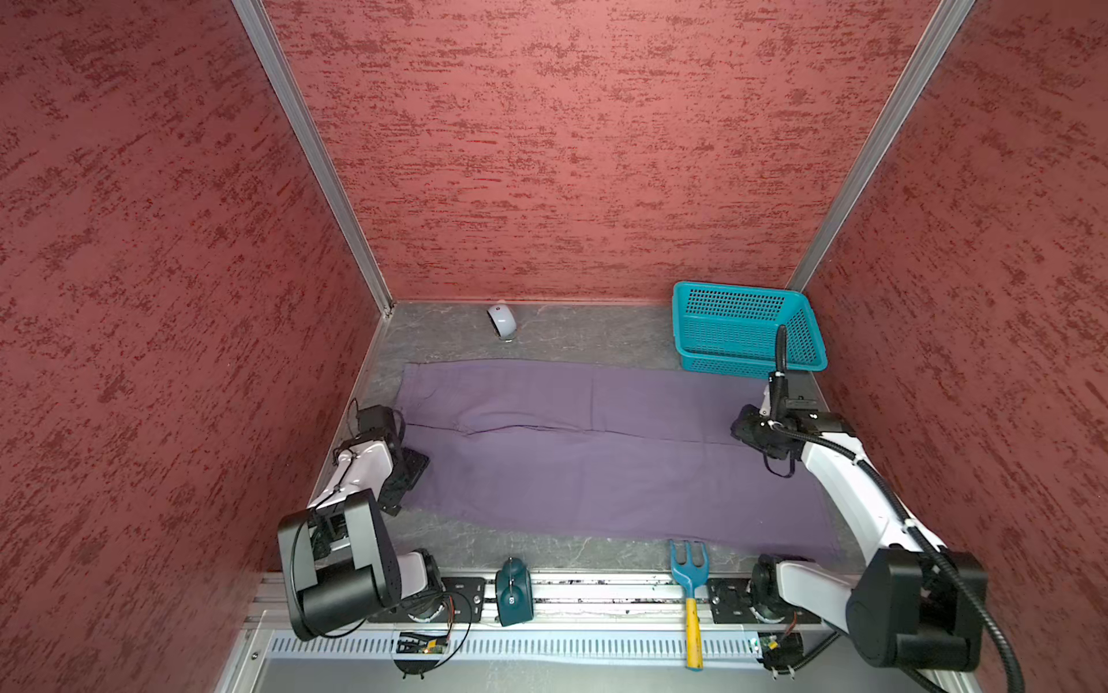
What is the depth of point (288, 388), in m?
0.84
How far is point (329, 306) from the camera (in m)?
0.99
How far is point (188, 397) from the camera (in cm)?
62.0
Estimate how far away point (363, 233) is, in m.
1.09
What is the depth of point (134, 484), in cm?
54.5
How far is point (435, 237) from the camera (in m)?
1.09
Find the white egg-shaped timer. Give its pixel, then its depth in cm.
(501, 316), 108.9 cm
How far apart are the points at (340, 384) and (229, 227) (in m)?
0.45
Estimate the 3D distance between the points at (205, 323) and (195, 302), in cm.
3.6
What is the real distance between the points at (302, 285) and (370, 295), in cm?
32.7
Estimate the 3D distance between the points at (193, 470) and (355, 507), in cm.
38.3
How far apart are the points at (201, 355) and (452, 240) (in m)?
0.60
